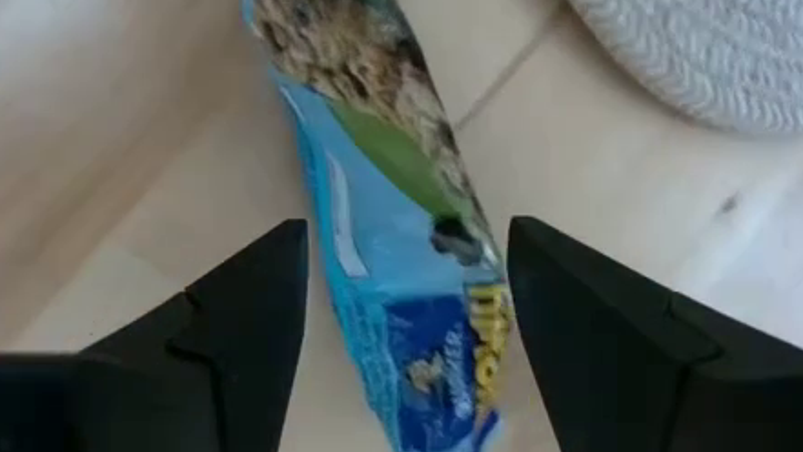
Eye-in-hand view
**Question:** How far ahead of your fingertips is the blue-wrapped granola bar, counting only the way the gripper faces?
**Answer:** about 1.4 cm

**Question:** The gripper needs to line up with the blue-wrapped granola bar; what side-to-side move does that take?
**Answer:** left by 0.5 cm

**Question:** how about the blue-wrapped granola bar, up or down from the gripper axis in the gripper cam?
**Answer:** up

